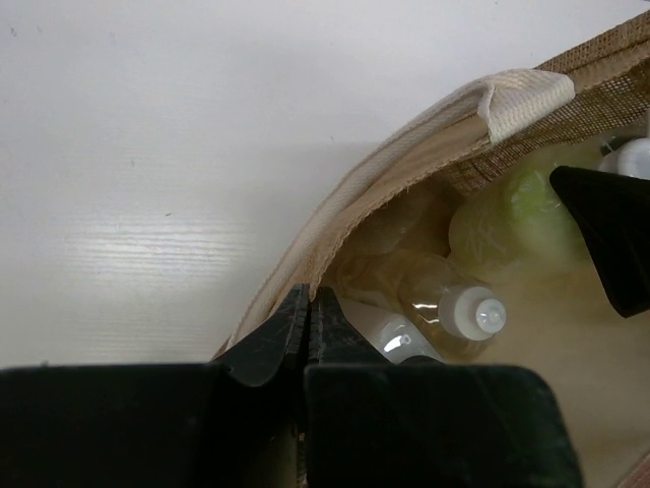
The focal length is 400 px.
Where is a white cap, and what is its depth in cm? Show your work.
Position in the image: (470, 312)
Edge pixels: (439, 313), (506, 313)
Size in the image = 506 - 439 = 67 px
Physical size ≈ 3.5 cm
Distance = focal length · physical size / size in the image = 400 · 3.5 / 67 = 20.9 cm
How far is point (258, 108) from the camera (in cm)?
36.9
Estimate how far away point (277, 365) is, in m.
0.08
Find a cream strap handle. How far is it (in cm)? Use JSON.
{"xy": [513, 99], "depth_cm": 13.5}
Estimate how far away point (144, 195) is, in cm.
34.5
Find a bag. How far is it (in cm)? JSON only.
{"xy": [518, 119], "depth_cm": 13.3}
